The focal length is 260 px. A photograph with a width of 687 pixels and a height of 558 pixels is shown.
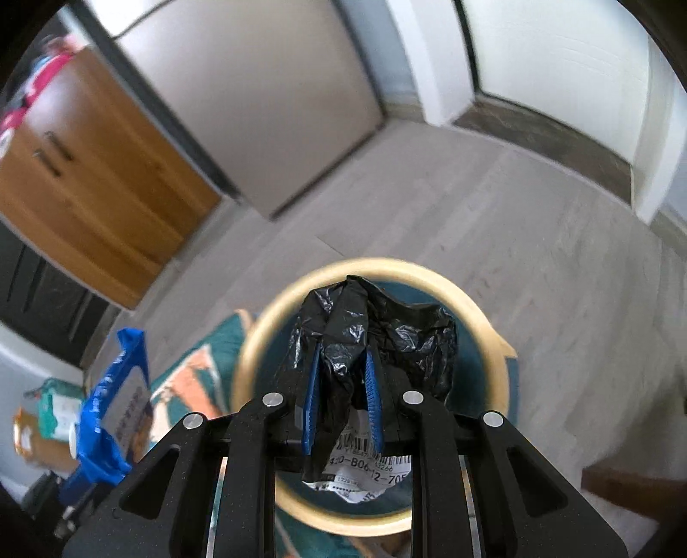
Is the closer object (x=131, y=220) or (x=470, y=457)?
(x=470, y=457)

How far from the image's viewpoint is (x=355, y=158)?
81.6 cm

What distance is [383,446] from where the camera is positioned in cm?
6.5

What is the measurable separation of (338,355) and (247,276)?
68.0cm

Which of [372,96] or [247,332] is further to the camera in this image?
[372,96]

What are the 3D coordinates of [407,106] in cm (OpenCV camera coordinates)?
(22.9, -64.1, 78.2)

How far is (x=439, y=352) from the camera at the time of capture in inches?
5.25

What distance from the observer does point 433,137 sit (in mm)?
737

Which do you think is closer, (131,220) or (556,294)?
(556,294)

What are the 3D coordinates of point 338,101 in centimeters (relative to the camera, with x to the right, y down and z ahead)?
(-1.8, -56.7, 68.1)

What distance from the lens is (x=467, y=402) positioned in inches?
7.66

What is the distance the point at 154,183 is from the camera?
2.156ft

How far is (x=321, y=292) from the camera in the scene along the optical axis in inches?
5.74

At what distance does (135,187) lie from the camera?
615 mm

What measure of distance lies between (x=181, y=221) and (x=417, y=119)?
3.049 ft

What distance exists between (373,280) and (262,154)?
576 millimetres

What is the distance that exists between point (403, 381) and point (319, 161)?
0.808 meters

